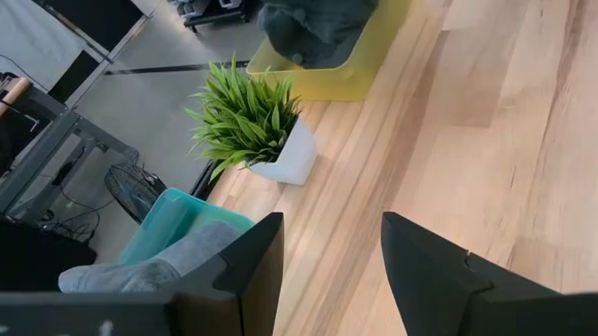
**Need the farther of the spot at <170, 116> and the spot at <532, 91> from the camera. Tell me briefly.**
It's the spot at <170, 116>.

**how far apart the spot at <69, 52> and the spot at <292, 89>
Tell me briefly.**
Approximately 14.7 feet.

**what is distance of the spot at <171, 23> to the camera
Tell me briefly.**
About 13.7 feet from the camera.

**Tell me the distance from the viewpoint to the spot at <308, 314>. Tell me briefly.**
Estimated at 1.1 feet.

